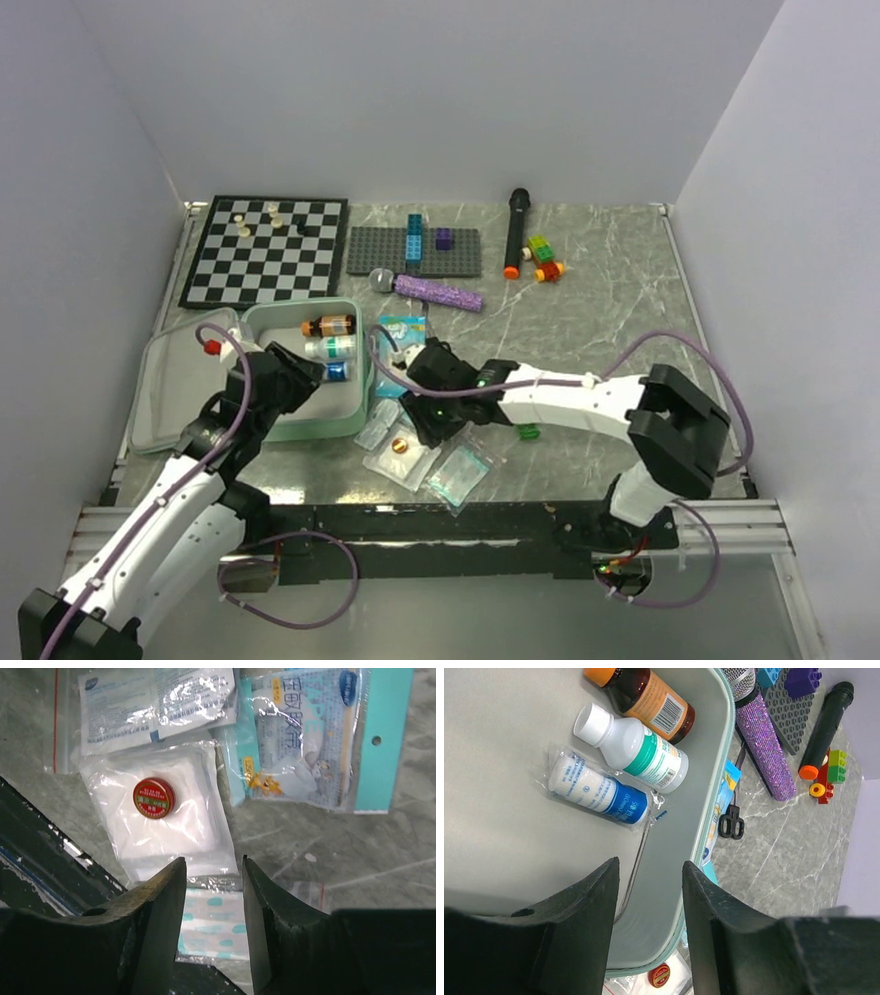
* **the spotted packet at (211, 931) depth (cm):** 21.7
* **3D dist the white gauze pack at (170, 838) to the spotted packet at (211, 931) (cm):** 9.1
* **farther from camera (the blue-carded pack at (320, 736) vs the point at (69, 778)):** point at (69, 778)
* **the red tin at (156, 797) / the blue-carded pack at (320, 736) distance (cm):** 9.7
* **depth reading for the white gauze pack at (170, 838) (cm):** 17.4
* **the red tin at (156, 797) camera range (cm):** 15.9
